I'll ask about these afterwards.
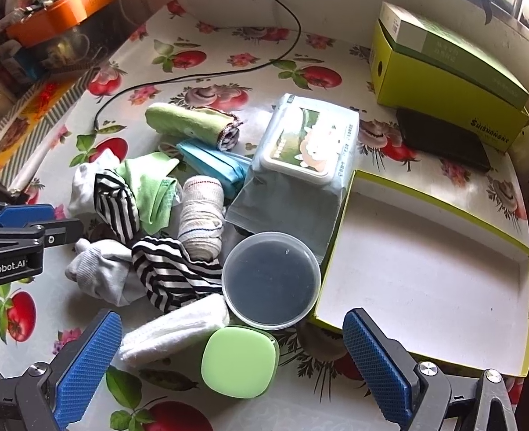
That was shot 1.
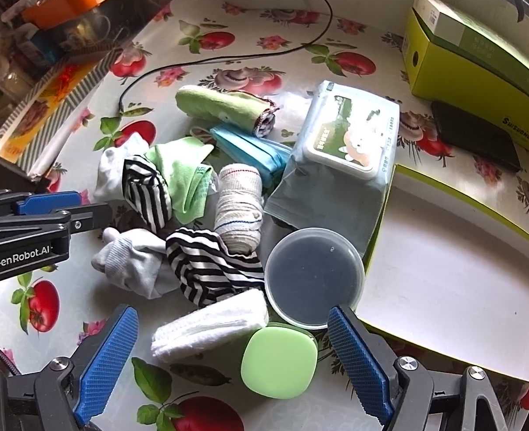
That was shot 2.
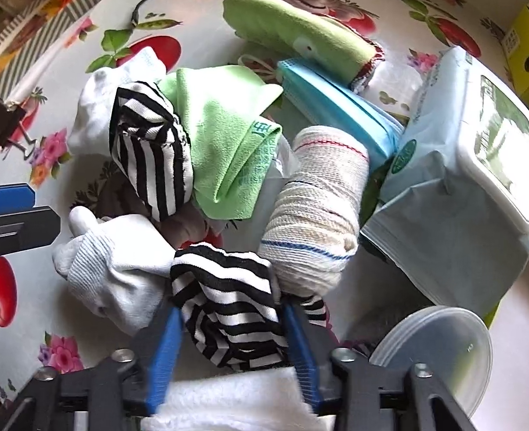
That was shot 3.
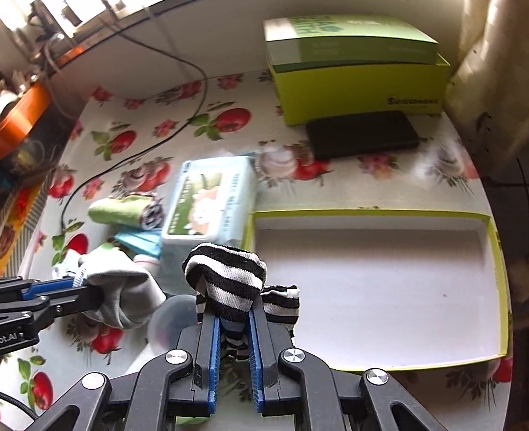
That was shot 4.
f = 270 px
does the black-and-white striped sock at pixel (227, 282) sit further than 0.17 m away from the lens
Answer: No.
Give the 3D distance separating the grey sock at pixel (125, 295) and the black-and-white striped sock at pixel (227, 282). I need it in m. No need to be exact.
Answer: Roughly 0.11 m.
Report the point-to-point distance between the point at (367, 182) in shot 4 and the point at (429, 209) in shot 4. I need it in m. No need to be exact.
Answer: Roughly 0.09 m.
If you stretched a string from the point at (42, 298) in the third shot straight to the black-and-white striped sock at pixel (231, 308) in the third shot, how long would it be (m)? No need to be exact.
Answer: Roughly 0.16 m.
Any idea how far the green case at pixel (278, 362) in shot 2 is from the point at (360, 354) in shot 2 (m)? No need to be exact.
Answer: Roughly 0.09 m.
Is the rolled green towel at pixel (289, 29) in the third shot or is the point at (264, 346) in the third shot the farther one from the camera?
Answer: The rolled green towel at pixel (289, 29) in the third shot.
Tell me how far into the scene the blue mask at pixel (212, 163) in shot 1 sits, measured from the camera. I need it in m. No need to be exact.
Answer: Roughly 0.27 m.
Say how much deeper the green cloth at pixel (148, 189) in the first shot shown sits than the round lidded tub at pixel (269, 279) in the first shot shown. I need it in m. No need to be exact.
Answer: Roughly 0.06 m.
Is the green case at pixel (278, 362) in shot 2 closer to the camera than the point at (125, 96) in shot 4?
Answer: Yes.
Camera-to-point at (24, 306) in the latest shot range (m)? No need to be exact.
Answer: Roughly 0.11 m.
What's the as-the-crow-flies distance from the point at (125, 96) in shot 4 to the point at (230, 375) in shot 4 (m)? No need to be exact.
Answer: Roughly 0.64 m.
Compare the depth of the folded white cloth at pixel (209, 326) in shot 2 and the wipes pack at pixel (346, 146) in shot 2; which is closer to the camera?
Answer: The folded white cloth.
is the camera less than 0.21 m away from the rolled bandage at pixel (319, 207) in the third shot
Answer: Yes.
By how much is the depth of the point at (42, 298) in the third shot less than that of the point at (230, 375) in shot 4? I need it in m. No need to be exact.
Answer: 0.09 m.
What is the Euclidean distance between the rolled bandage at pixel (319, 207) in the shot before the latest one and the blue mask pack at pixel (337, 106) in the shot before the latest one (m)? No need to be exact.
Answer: Roughly 0.06 m.
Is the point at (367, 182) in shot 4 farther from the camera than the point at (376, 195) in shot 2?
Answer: Yes.
